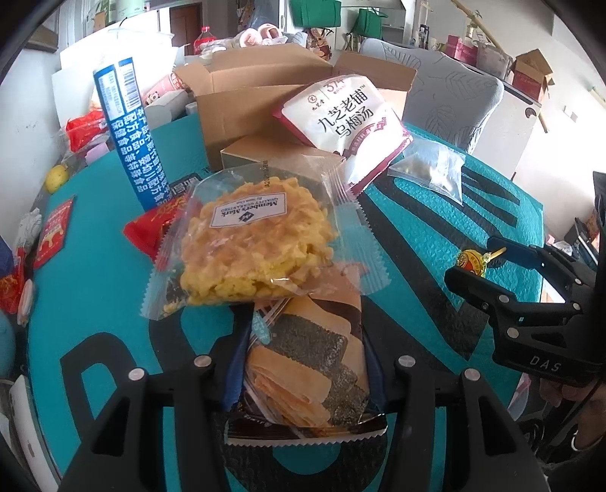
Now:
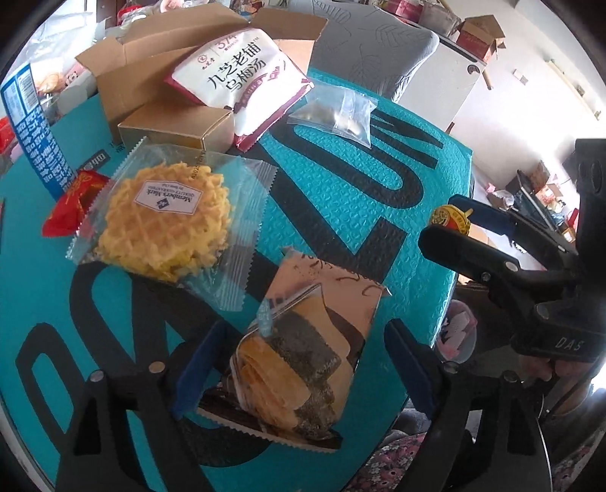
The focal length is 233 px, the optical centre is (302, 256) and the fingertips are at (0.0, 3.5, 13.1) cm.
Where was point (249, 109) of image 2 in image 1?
[357, 158]
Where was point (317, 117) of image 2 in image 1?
[415, 171]
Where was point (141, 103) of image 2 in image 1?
[243, 133]
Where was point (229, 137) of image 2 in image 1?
[340, 185]
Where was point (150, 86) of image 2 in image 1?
[254, 117]
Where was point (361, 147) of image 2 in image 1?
[455, 204]
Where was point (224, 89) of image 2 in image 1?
[333, 133]
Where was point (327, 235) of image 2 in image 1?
[434, 291]
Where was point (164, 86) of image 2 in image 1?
[272, 120]
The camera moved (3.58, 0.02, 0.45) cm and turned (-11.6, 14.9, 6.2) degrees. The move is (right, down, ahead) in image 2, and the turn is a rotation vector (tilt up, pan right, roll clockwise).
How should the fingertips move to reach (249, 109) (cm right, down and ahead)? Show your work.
Match in image 1: (357, 158)
Lens distortion: too large to triangulate
Estimated depth ≈ 16.5 cm
Right of the camera ≈ -4.5 cm
Down from the camera ≈ -12.4 cm
Offset = (right, down, depth) − fingertips = (-4.5, -12.4, 16.5) − (0.0, 3.5, 13.1) = (-4.5, -15.9, 3.4) cm
Between the fingers? no
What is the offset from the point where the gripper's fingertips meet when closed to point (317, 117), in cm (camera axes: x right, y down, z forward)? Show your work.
Match in image 1: (415, 171)
Lens distortion: too large to triangulate
Estimated depth ≈ 20.7 cm
Right of the camera ≈ 1.6 cm
Down from the camera ≈ -14.2 cm
Offset = (right, down, depth) − fingertips = (1.6, -14.2, 20.7) − (0.0, 3.5, 13.1) = (1.6, -17.7, 7.6) cm
Between the fingers? no
